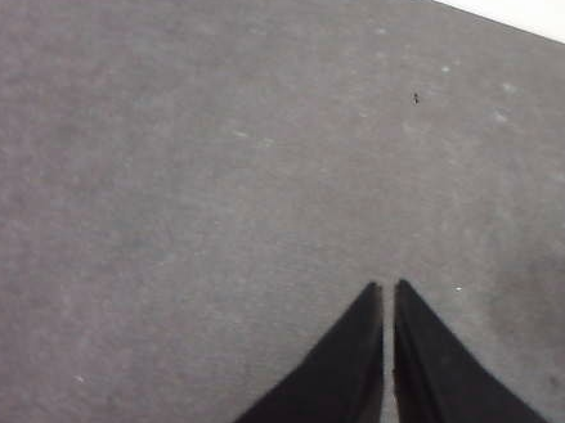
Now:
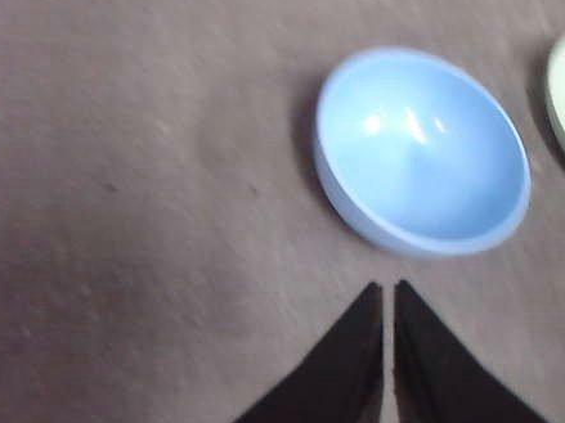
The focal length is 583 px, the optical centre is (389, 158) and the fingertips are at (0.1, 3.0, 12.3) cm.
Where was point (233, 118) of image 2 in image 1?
[527, 298]
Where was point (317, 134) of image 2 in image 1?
out of view
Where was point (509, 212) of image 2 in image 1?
out of view
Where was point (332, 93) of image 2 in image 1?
out of view
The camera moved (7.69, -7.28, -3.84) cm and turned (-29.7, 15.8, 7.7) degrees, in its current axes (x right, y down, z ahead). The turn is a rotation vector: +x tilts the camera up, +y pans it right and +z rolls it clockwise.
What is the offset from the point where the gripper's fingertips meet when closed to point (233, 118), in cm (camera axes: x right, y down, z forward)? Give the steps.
In image 1: (527, 298)
Lens distortion: small
Without the rotation = (527, 298) rotated by (29.7, -15.8, -7.7) degrees = (358, -21)
Disparity in y = -21 - 118 = -139 px
Pixels from centre = -21 - 158 = -179 px
Depth = (focal length × move down - pixels from centre × move ahead) / disparity = (583 × (-7.28) - (-179) × (-3.84)) / (-139) = (-4244.24 - 687.36) / (-139) = -4931.6 / (-139) = 35.5 cm
Right of the camera = (x - centre x) × depth / focal length = (233 - 389) × 35.5 / 583 = -9.5 cm
Down from the camera = (y - centre y) × depth / focal length = (118 - 158) × 35.5 / 583 = -2.4 cm
From the fingertips = (right, down, depth) - fingertips = (-9.5, -2.4, 35.5) - (0.1, 3.0, 12.3) = (-9.6, -5.4, 23.2) cm
Between the fingers? no
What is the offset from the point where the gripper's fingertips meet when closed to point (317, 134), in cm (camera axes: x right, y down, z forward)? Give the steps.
In image 1: out of view, so can't triangulate
Depth by eye ≈ 31.3 cm
Right of the camera = (x - centre x) × depth / focal length = (317 - 389) × 31.3 / 583 = -3.9 cm
Down from the camera = (y - centre y) × depth / focal length = (134 - 158) × 31.3 / 583 = -1.3 cm
From the fingertips = (right, down, depth) - fingertips = (-3.9, -1.3, 31.3) - (0.1, 3.0, 12.3) = (-4.0, -4.3, 19.0) cm
Between the fingers? no
